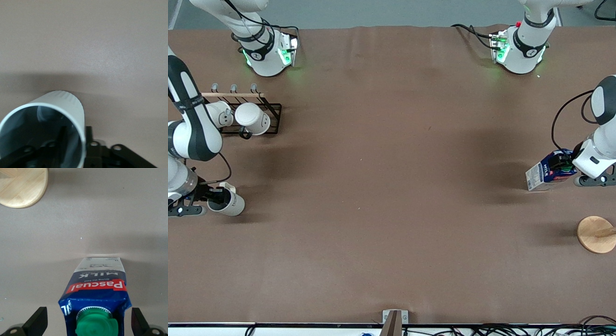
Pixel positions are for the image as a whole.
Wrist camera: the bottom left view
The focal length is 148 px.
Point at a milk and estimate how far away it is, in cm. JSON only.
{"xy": [96, 293], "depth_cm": 13.1}
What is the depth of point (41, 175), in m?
0.27
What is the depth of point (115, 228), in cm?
29.4
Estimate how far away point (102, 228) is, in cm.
29.6
